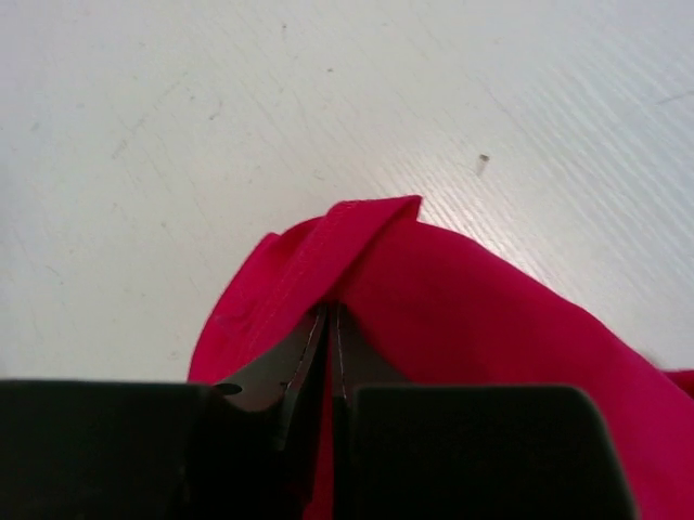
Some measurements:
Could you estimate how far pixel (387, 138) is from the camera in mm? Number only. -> 201
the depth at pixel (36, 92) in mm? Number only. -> 256
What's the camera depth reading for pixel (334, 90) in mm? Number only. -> 210
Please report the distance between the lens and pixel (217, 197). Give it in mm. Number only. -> 219
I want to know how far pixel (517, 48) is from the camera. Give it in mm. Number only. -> 190
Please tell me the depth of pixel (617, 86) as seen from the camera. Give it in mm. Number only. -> 179
